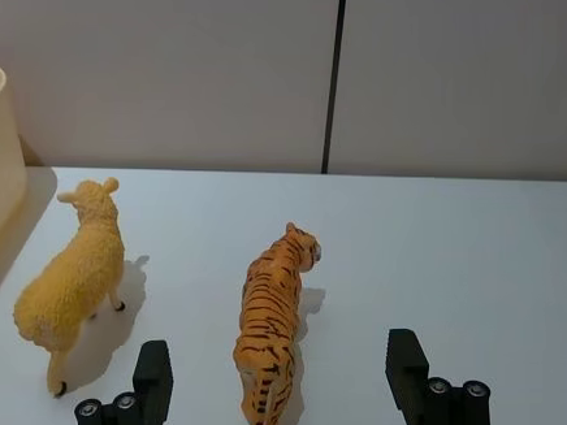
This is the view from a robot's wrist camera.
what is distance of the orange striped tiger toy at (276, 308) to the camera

Around 20.4cm

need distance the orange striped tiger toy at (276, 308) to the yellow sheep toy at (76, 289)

Around 8.5cm

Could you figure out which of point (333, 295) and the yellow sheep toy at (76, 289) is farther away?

Point (333, 295)

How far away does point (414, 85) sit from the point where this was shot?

Around 33.4cm

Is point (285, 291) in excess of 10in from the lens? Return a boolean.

False

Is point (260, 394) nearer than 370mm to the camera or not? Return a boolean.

True

